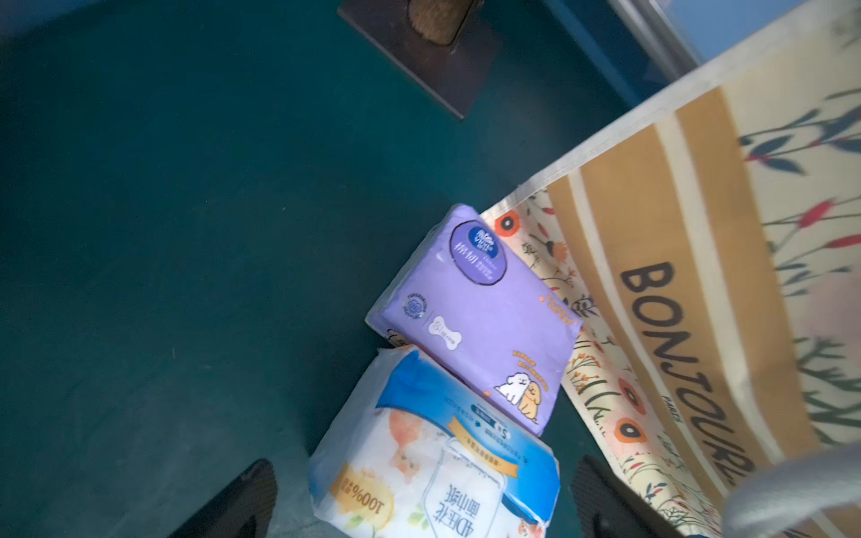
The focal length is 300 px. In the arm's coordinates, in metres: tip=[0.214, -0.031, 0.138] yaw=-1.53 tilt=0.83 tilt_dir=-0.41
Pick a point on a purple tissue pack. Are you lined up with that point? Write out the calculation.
Purple tissue pack: pixel (464, 303)
Where the gripper would land, going straight down: (375, 417)
Offset right in the image: about 0.056 m
Offset up in the image: about 0.057 m
Image right, in the arm's axes = (cos(yaw), sin(yaw)) = (cos(-1.53), sin(-1.53)) = (0.041, -0.999)
Image up, in the arm's axes = (-sin(yaw), cos(yaw)) = (0.999, 0.041)
Move = offset right * image right + offset up * image up = 0.056 * (0.041, -0.999) + 0.057 * (0.999, 0.041) = (0.059, -0.054) m
Goal = tip + move = (0.214, -0.031) + (0.059, -0.054) = (0.273, -0.085) m
Distance to move = sqrt(0.059^2 + (-0.054)^2) = 0.080 m
Lined up (within 0.02 m)? 0.080 >= 0.02, so no
